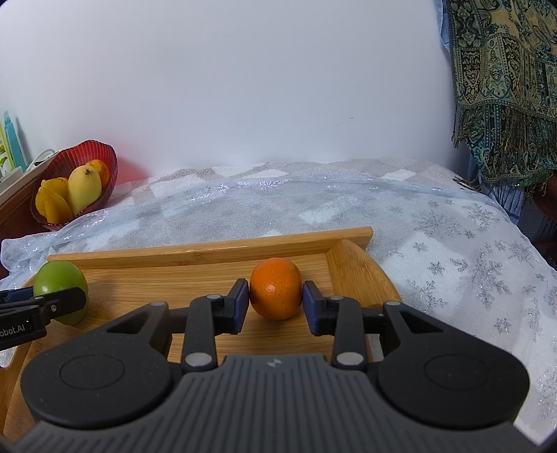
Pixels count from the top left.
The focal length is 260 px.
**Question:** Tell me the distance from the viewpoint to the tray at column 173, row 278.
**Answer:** 21.8 cm, roughly.

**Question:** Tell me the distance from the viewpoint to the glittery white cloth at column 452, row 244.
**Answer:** 22.7 cm, roughly.

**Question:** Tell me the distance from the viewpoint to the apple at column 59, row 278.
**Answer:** 15.8 cm, roughly.

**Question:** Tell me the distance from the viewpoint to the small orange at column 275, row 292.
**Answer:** 13.9 cm, roughly.

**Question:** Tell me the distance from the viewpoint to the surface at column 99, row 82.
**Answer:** 41.4 cm, roughly.

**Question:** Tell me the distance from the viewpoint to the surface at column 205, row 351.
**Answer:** 6.1 cm, roughly.

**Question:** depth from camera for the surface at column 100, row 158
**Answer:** The depth is 43.5 cm.

